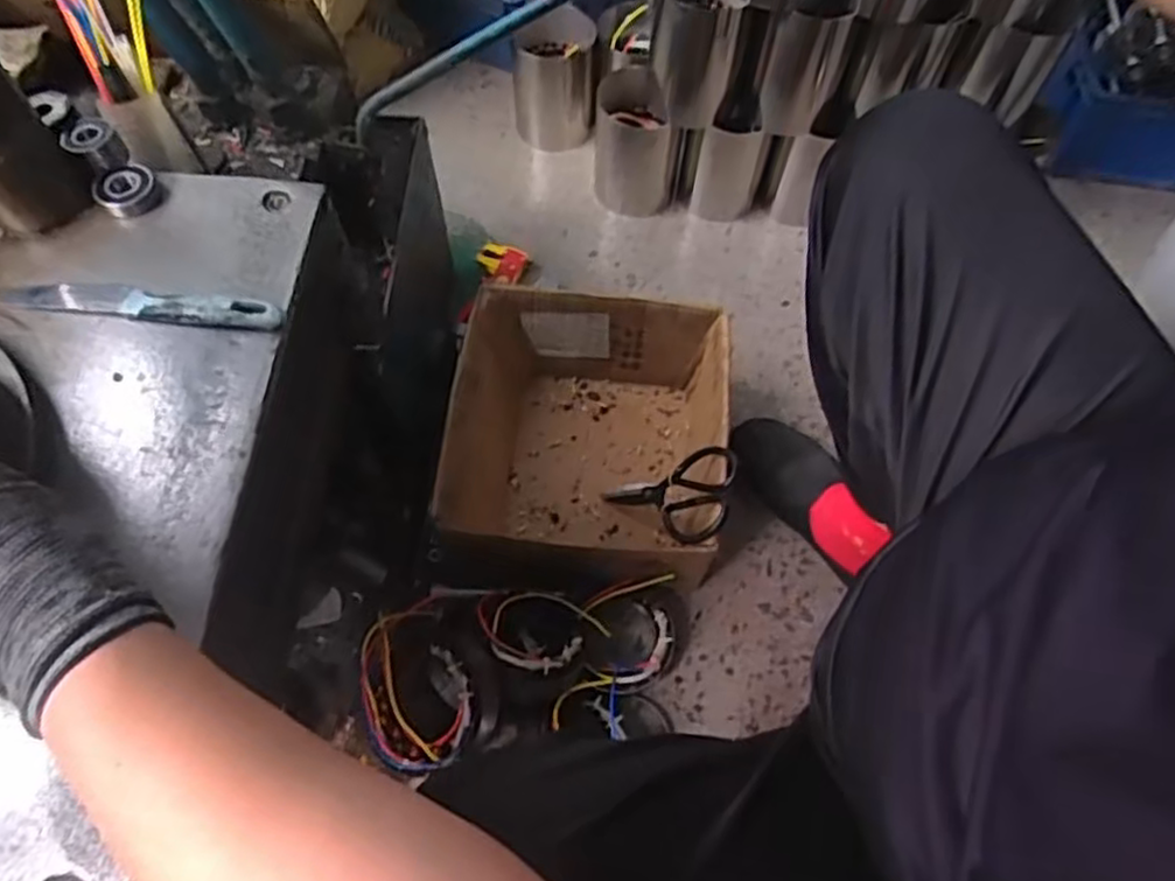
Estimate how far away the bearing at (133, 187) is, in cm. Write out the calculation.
Endpoints: (93, 190), (165, 190)
Actual size ≈ 5.0 cm
Apparent size = 165 − 93 = 72 px
Focal length ≈ 770 px
Distance = focal length × actual size ÷ apparent size = 770 × 5.0 ÷ 72 = 53.5 cm
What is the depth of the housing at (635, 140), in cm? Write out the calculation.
Endpoints: (642, 64), (631, 218)
Actual size ≈ 21.6 cm
Apparent size = √((642 − 631)² + (218 − 64)²) = 154 px
Distance = focal length × actual size ÷ apparent size = 770 × 21.6 ÷ 154 = 108.0 cm
